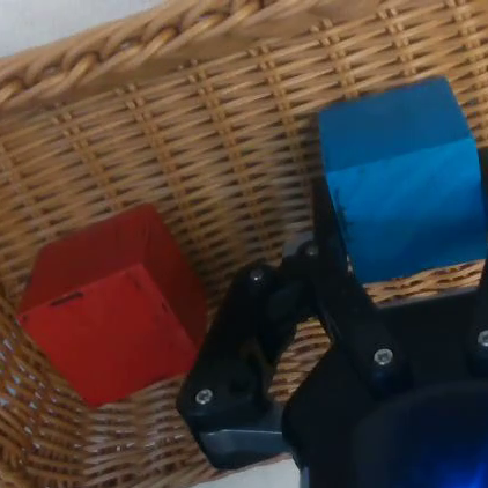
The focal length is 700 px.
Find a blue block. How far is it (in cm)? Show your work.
Position in the image: (400, 162)
Edges: (332, 198), (478, 163)
Size in pixels = √((478 - 332)² + (198 - 163)²) = 150 px
Real size ≈ 4.3 cm
Depth = focal length · real size / size in pixels = 700 · 4.3 / 150 = 20.1 cm
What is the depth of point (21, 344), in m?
0.31
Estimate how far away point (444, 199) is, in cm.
20.7
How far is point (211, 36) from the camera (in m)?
0.20
